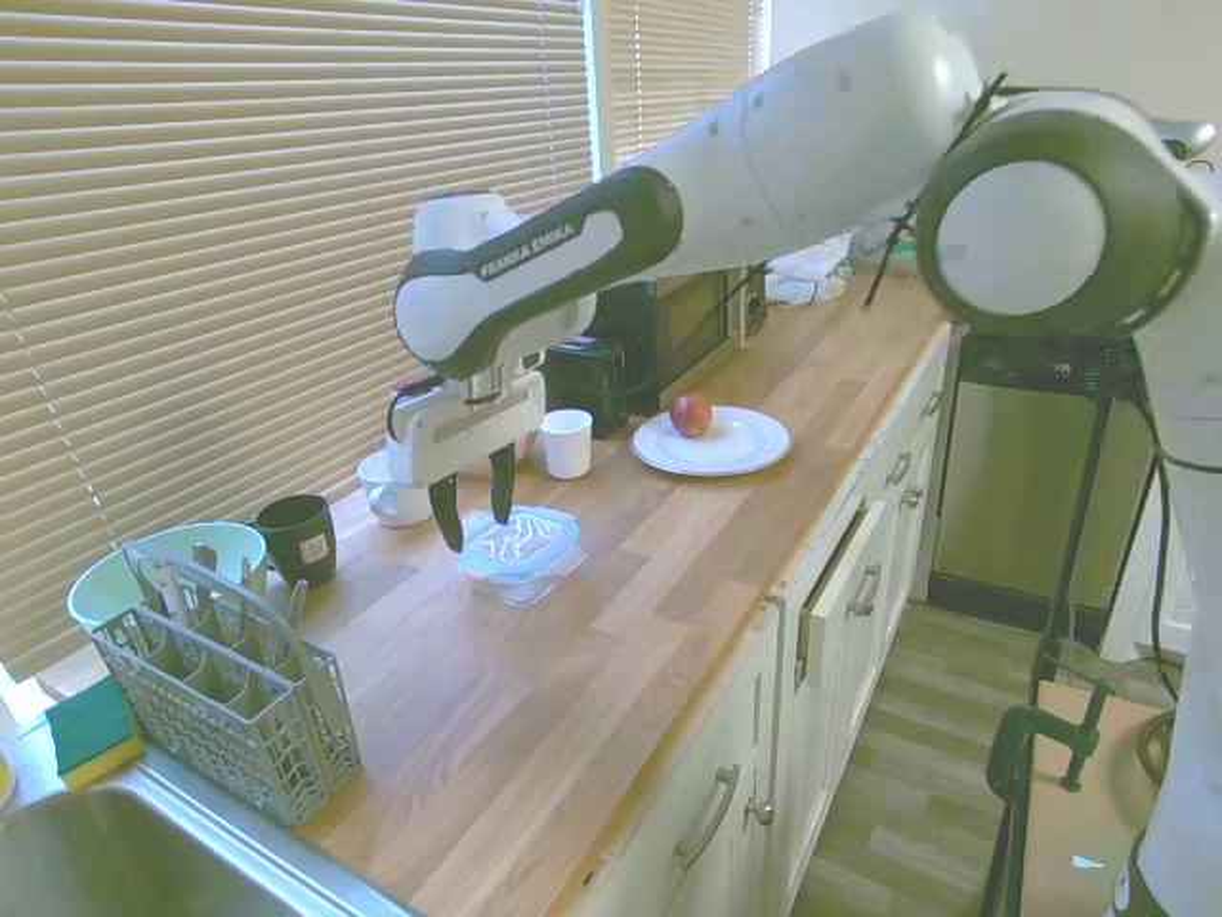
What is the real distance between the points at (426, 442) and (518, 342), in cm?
15.9
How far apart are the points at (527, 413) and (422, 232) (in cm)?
22.8
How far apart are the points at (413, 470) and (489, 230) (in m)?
0.226
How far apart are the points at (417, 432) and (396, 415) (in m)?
0.024
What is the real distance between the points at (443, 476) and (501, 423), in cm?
8.5
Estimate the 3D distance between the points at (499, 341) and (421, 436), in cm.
16.9
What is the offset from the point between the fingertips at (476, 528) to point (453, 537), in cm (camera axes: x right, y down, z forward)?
-1.8, 0.7, -3.2
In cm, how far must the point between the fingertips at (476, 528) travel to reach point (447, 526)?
4.4
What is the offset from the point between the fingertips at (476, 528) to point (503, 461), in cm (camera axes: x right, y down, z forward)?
3.0, -7.3, -0.9
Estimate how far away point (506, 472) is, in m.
0.823
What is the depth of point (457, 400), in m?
0.719
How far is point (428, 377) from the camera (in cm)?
70.4
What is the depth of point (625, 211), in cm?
47.1
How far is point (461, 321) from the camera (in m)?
0.552
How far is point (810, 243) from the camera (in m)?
0.487
